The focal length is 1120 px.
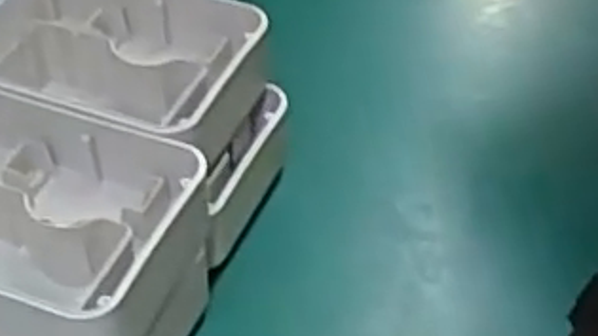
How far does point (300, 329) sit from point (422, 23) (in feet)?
0.85

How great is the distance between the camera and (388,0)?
2.277 feet

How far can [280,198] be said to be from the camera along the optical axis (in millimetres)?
559

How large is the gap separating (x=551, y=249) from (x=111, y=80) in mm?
250

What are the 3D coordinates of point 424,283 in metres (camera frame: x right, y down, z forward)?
(0.059, 0.055, 0.532)

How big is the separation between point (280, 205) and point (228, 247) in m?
0.04

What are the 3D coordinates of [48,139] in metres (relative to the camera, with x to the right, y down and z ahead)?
(-0.112, -0.013, 0.501)

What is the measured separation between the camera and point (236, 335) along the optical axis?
0.50 m

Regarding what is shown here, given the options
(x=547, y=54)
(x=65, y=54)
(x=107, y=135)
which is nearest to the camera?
(x=107, y=135)

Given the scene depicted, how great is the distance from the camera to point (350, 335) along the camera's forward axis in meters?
0.51

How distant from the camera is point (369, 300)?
1.723 ft

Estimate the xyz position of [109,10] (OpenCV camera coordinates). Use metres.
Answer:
(-0.095, -0.079, 0.563)

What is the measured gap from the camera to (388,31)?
692 mm

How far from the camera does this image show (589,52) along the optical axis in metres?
0.70

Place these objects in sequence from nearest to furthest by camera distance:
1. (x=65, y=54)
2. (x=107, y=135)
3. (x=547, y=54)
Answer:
(x=107, y=135) → (x=65, y=54) → (x=547, y=54)

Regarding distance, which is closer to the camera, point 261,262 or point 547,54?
point 261,262

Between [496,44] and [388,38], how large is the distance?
68 millimetres

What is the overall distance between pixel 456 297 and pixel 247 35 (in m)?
0.16

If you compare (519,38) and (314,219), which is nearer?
(314,219)

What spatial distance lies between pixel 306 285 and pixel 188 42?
13.4cm

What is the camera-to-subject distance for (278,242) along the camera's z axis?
0.54m

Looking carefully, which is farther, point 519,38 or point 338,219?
point 519,38

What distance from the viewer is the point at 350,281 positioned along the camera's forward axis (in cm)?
53.2
